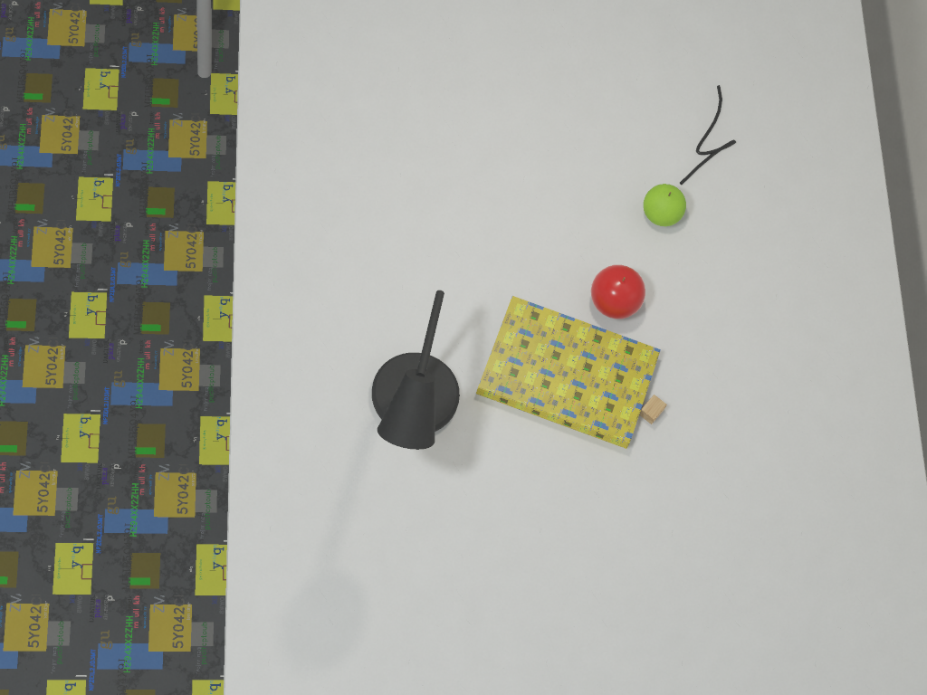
[request] How far is the block seen at column 653, row 409 from me, looking through this camera? Roughly is fine. Say it as you would aloud.
[reply] nine feet
[request] The point at column 864, row 183 — depth? Roughly is fine. Say it as you would aloud.
[reply] ten feet
[request] Tell me the distance from the viewpoint to the book seen at column 568, row 372. Roughly is fine. Say it as you would aloud.
[reply] nine feet
[request] What distance separates the point at column 386, row 362 from the camera? Roughly is fine. Say it as you would aloud.
[reply] nine feet
[request] Using depth, how far is the point at column 864, row 183 from the point at column 926, row 505? Roughly is fine. Say it as you would aloud.
[reply] two feet
[request] The point at column 837, row 118 is how far from the camera? Roughly is fine. Say it as you would aloud.
[reply] ten feet
[request] How far is the point at column 515, row 384 from me, looking through this camera? Roughly is fine. Say it as you would aloud.
[reply] nine feet
